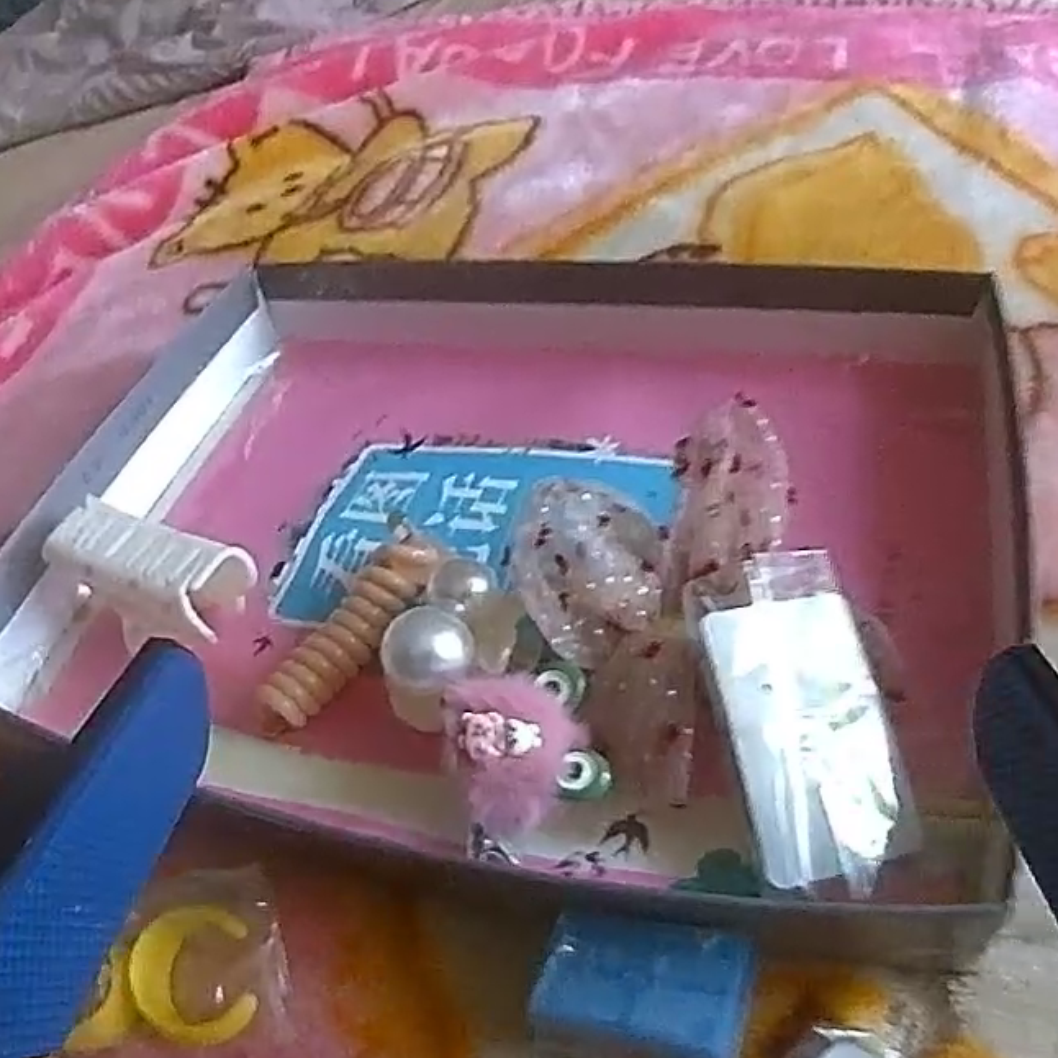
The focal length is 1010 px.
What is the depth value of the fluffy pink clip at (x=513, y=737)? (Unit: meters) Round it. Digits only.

0.22

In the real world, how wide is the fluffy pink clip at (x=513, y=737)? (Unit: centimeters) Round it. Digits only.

3

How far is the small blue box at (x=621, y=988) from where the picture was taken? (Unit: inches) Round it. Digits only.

7

